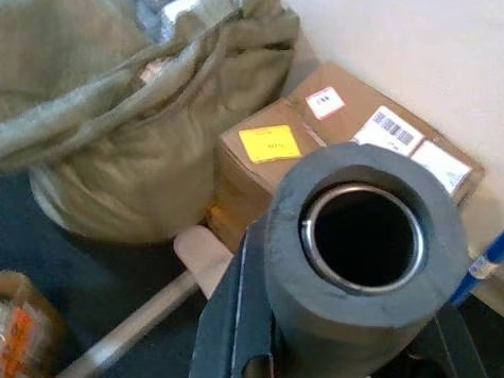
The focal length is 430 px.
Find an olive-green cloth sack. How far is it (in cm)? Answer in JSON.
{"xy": [57, 88], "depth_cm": 66.8}
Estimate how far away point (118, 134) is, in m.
0.669
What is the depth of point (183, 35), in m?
0.680
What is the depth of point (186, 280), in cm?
88.8
